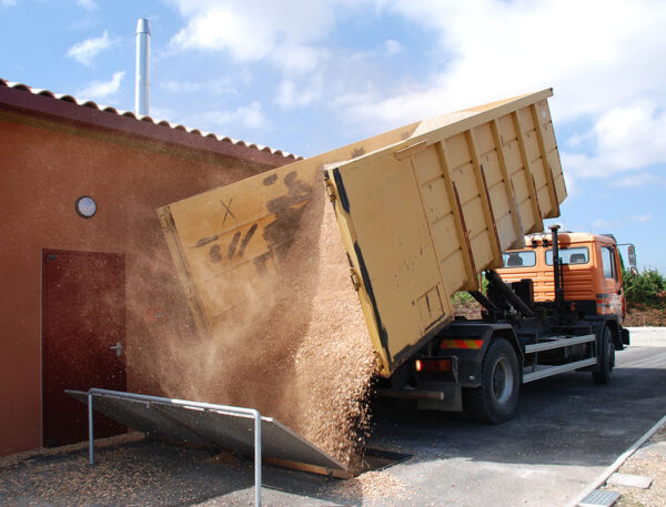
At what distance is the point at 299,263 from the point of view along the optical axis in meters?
5.98

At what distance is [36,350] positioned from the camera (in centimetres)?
580

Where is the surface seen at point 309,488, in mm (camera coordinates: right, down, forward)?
(-184, 1812, 4594)

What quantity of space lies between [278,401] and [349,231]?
1713 millimetres

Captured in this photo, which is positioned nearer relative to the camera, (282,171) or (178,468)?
(178,468)

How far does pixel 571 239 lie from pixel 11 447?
27.2 feet

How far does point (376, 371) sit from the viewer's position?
498cm

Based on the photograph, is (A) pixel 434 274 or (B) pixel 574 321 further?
(B) pixel 574 321

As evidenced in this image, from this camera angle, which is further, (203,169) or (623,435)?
(203,169)

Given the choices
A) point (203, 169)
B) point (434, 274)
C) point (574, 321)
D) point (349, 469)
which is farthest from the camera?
point (574, 321)

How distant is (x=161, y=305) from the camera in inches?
267

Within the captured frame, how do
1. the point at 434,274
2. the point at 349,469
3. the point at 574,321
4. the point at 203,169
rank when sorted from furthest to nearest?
1. the point at 574,321
2. the point at 203,169
3. the point at 434,274
4. the point at 349,469

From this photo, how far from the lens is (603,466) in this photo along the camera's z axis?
504 centimetres

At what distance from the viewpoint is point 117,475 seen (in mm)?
4980

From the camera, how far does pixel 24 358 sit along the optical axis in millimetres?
5719

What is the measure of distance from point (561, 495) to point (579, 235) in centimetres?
624

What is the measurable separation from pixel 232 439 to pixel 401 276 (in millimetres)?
1929

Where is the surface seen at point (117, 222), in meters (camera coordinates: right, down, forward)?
(-2.38, -0.34, 6.57)

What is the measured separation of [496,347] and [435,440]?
124 centimetres

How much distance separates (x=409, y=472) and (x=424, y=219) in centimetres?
223

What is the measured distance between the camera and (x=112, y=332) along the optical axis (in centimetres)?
642

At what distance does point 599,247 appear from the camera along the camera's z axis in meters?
9.73

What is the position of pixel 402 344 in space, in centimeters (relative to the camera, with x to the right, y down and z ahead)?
(60, 78, 513)
